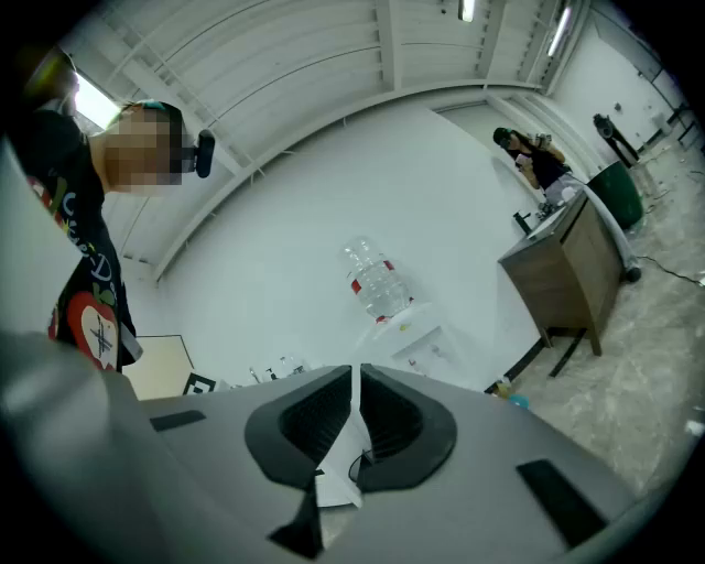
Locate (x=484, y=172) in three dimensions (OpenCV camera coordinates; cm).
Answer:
(108.2, -90.7, 101.5)

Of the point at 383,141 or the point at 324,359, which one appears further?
the point at 383,141

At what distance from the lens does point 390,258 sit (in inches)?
42.15

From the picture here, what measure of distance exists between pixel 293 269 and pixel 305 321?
39.6 centimetres

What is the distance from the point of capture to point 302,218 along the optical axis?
1.27 m

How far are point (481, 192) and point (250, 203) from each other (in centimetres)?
208.9

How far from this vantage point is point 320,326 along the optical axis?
108.7 centimetres

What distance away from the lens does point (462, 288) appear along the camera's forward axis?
942 millimetres

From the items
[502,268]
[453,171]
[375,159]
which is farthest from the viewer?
[375,159]

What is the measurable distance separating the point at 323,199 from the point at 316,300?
2.632ft

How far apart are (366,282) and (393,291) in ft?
0.45

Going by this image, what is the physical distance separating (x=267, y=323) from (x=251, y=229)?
2.889 ft

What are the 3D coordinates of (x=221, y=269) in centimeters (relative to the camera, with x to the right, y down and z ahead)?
(-129.3, -12.4, 138.9)

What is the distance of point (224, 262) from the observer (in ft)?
4.58

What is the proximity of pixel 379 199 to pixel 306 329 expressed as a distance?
1076 millimetres

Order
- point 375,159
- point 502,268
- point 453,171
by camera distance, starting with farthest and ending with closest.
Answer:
point 375,159
point 453,171
point 502,268

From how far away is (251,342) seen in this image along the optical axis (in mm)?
1182

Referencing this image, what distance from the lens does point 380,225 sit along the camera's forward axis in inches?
44.13

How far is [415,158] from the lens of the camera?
3.782 ft

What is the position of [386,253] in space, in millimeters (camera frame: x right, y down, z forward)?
(218, -186, 1082)

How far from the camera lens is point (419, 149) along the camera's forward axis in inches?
45.76

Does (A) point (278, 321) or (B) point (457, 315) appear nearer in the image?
(B) point (457, 315)
